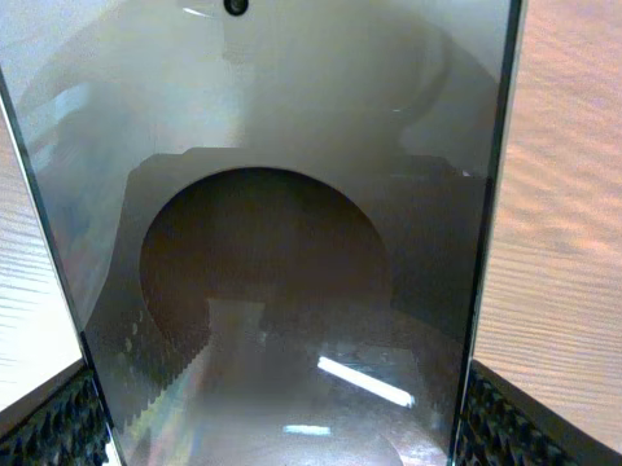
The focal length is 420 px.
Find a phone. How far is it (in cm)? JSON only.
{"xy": [258, 136], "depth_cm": 7.3}
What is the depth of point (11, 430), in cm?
6.5
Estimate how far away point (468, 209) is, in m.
0.078
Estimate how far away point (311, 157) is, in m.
0.074
